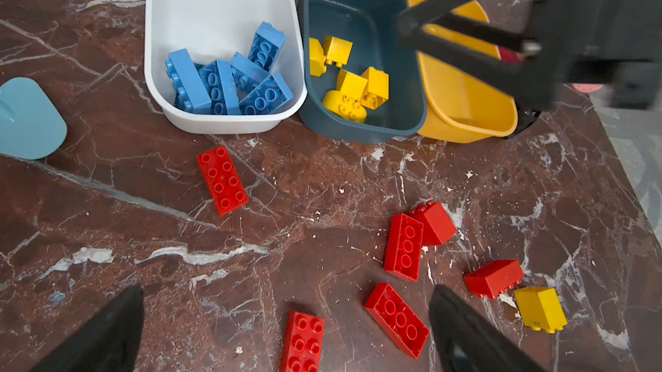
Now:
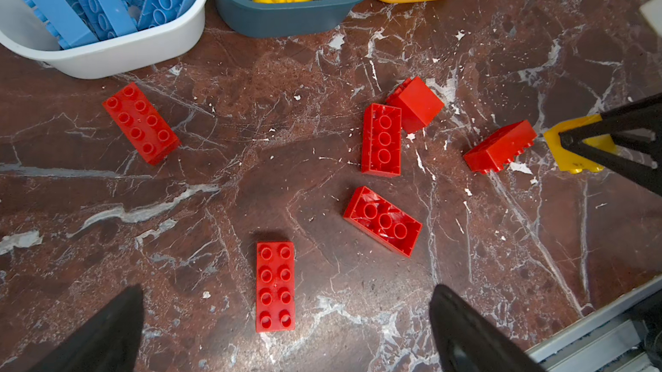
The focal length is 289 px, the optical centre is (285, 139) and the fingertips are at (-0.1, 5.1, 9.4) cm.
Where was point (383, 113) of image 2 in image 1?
[409, 224]
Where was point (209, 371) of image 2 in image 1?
out of view
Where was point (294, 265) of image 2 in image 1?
[321, 341]
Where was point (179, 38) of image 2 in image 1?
[270, 124]
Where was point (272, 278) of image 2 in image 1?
[304, 348]
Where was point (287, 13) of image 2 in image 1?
[356, 129]
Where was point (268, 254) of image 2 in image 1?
[304, 324]
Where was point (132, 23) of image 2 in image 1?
[237, 101]
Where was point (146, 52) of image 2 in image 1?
[243, 128]
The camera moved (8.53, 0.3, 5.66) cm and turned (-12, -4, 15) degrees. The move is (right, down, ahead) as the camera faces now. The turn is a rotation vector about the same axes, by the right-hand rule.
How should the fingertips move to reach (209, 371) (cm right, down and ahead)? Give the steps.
Same point in image 1: out of view, so can't triangulate
Estimated depth ≈ 23.4 cm
Right of the camera ≈ -6.2 cm
Down from the camera ≈ 17.7 cm
Offset = (right, down, depth) - fingertips = (-6.2, 17.7, 23.4) - (-0.1, 5.1, 9.4) = (-6.1, 12.6, 14.0) cm
Is that point where the fingertips would close? no
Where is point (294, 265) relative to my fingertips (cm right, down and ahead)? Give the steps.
Same point in image 1: (321, 341)
Lens distortion: small
Without the rotation = (321, 341) rotated by (12, 4, -15) degrees = (376, 248)
Shift in x = 376 - 294 = 82 px
Pixels from centre = 376 - 285 = 91 px
Depth = (focal length * move right - pixels from centre * move ahead) / shift = (289 * 8.53 - 91 * 5.66) / 82 = (2465.17 - 515.06) / 82 = 1950.11 / 82 = 23.8 cm
Right of the camera ≈ 0.7 cm
Down from the camera ≈ 9.8 cm
Offset = (right, down, depth) - fingertips = (0.7, 9.8, 23.8) - (-0.1, 5.1, 9.4) = (0.8, 4.7, 14.4) cm
Is that point where the fingertips would close? no
